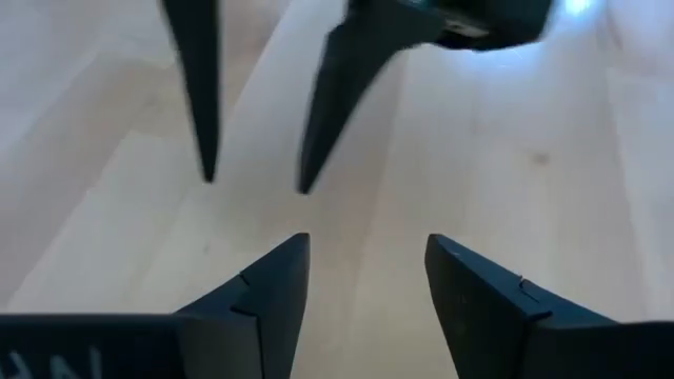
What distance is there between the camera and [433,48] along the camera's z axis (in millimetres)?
230

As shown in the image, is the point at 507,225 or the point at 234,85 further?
the point at 234,85

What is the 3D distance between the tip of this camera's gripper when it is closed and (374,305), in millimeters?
50

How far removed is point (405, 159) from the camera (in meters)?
0.186

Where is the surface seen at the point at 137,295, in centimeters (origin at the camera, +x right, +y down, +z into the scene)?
(-8.6, 4.3, 14.3)

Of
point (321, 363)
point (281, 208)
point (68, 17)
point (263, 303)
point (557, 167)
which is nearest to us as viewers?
point (263, 303)

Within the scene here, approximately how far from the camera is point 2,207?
15.6cm

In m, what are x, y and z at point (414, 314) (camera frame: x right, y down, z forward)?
(0.033, 0.053, 0.149)

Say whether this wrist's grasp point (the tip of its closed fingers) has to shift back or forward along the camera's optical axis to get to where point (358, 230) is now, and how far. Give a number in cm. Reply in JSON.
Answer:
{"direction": "forward", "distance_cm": 5.5}

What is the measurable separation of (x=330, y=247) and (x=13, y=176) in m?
0.157

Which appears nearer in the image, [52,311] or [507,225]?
[52,311]

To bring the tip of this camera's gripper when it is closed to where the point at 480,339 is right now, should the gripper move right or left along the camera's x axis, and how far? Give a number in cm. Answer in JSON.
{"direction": "right", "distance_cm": 2.0}

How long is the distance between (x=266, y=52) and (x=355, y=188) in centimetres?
11.0

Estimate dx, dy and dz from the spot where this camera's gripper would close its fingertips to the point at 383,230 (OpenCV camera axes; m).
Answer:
(0.011, -0.001, 0.056)

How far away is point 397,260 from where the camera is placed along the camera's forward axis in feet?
0.523

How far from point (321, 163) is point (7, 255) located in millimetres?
143

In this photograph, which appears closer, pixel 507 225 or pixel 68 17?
pixel 507 225

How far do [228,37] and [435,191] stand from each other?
16.3 cm

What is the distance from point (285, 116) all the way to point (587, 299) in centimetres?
17.7

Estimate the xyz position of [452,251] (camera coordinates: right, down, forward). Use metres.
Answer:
(0.030, 0.015, 0.090)

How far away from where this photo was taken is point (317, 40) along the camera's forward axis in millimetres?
225

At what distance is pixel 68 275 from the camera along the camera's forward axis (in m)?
0.145

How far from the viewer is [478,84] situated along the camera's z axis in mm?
218

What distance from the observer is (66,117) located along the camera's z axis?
7.14 inches

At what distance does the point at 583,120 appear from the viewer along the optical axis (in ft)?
0.690

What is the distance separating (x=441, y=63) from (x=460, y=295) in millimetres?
184

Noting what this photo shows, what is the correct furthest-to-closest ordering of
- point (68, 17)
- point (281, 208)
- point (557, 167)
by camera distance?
point (68, 17) > point (557, 167) > point (281, 208)
